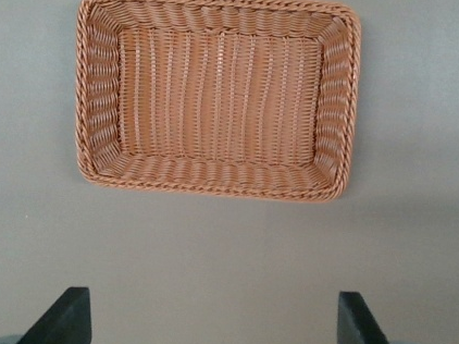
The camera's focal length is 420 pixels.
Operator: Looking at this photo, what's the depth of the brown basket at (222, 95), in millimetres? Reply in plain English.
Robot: The range from the camera to the brown basket is 575 millimetres.
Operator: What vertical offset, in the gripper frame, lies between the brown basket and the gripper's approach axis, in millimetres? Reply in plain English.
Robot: Measured in the wrist cam image, the brown basket's vertical distance from the end effector's aim line is 107 millimetres up.
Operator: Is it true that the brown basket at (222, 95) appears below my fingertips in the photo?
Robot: No.
